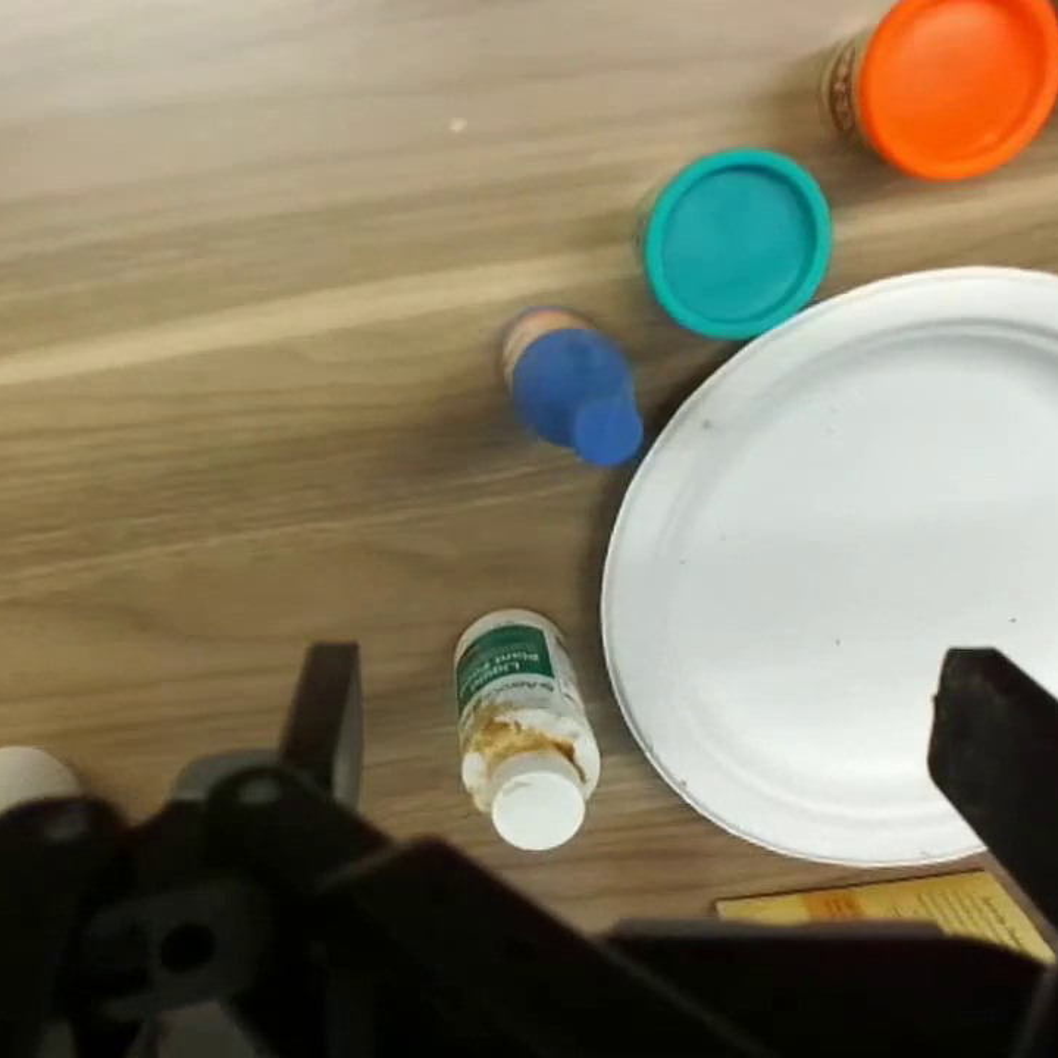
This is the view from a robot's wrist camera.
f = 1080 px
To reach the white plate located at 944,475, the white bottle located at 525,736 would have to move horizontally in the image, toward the right.
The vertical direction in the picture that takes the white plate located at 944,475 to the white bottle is down.
